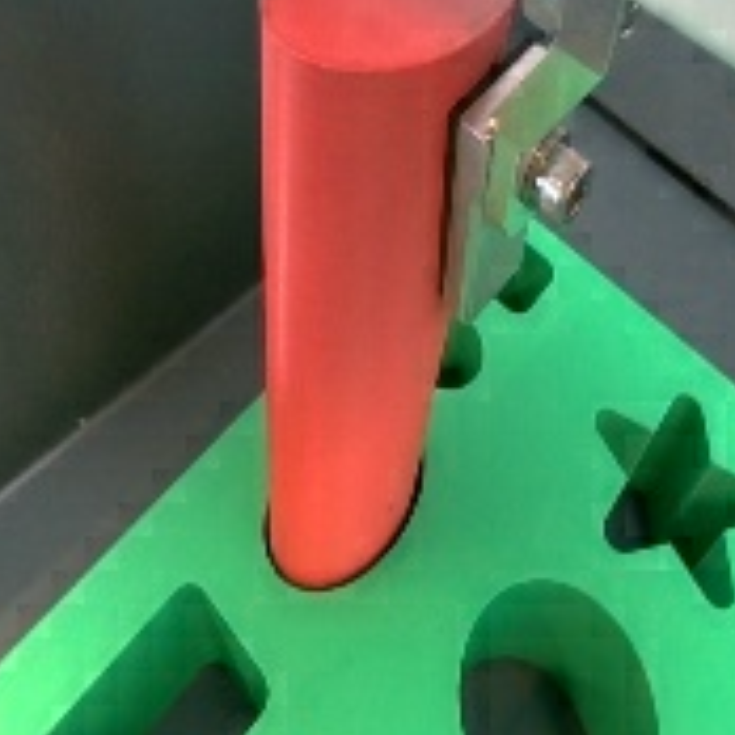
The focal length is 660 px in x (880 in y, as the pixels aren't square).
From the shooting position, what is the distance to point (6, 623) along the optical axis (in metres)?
0.225

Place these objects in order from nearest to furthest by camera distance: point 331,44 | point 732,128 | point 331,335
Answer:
1. point 331,44
2. point 331,335
3. point 732,128

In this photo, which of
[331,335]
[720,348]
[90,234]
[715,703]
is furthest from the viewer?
[720,348]

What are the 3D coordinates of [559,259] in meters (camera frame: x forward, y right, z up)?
(0.248, 0.073, 0.031)

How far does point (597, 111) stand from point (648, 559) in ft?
0.791

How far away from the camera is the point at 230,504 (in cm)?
19.6

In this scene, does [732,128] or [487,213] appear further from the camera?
[732,128]

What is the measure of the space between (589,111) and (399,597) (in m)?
0.274

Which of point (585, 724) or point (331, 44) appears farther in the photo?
point (585, 724)

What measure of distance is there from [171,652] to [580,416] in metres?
0.139

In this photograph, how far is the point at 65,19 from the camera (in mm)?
215

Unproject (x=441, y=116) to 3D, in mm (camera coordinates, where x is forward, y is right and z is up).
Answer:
(104, 12, 30)

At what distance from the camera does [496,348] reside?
0.228 meters

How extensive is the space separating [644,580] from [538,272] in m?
0.098

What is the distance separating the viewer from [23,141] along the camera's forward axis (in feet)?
0.716

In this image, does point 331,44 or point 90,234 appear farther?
point 90,234

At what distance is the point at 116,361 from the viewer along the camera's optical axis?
26.6cm

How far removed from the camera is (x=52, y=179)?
0.751 feet

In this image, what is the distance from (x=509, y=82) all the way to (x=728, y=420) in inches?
6.21

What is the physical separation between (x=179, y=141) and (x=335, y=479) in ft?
0.493

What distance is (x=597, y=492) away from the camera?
203 millimetres

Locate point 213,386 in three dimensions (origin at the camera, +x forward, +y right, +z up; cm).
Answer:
(27.4, -6.4, -0.6)

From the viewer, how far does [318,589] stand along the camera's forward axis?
0.188 meters
